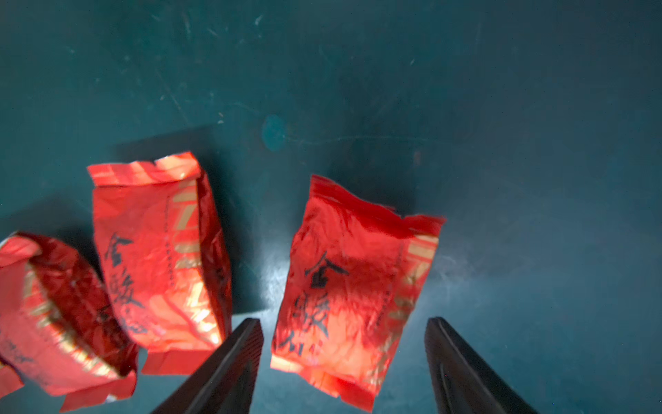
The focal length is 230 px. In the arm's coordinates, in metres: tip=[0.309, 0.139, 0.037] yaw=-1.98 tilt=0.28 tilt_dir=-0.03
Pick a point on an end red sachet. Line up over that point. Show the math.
End red sachet: at (354, 287)
Going straight down, the gripper lands at: (339, 334)
Offset right in the image ≈ 0.005 m
Offset up in the image ≈ 0.023 m
Image right, in the arm's axes = (cos(yaw), sin(yaw)) = (cos(-1.98), sin(-1.98)) = (-0.398, -0.917)
Image up, in the arm's axes = (-sin(yaw), cos(yaw)) = (0.917, -0.398)
Move = offset right * image right + offset up * image up = 0.005 * (-0.398, -0.917) + 0.023 * (0.917, -0.398) = (0.019, -0.014) m
Goal = tip + move = (0.309, 0.139) + (0.019, -0.014) = (0.328, 0.125) m
Length of the move = sqrt(0.019^2 + (-0.014)^2) = 0.024 m
Lined up already (within 0.02 m)? 0.024 >= 0.02, so no
